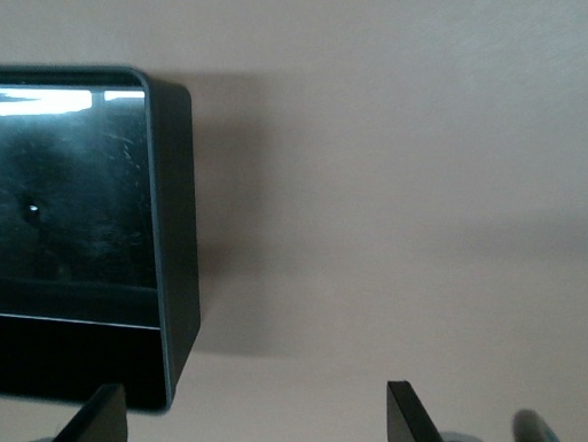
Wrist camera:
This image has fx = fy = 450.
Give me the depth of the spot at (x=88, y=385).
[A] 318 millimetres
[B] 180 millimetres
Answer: [A]
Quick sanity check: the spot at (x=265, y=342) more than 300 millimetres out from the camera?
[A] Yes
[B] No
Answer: [A]
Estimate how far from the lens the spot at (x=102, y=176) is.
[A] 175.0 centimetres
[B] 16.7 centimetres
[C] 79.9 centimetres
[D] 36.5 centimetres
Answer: [D]
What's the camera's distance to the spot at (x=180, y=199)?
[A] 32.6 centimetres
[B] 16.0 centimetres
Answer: [A]
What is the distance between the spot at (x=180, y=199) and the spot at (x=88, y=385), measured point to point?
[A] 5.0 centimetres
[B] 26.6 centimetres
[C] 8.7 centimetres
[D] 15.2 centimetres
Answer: [D]
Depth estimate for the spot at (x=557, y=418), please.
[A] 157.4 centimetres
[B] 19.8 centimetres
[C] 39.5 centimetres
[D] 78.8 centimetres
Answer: [C]
